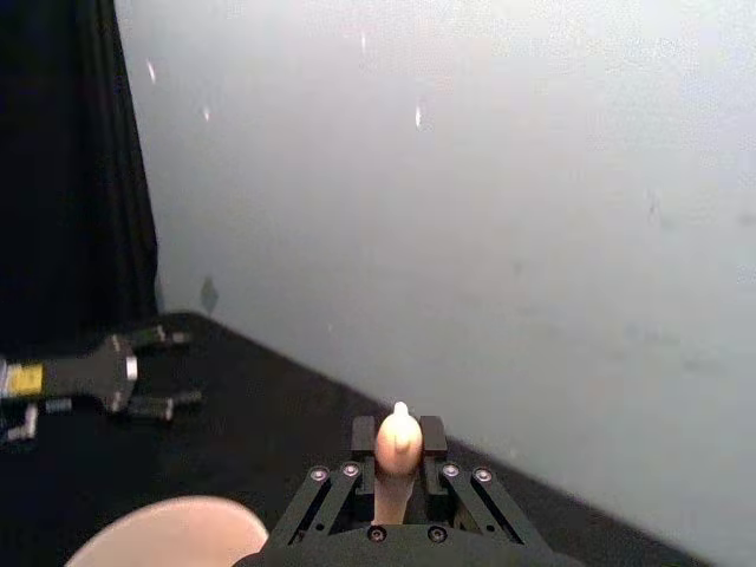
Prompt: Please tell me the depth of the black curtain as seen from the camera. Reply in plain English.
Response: Close to 37.5 inches.

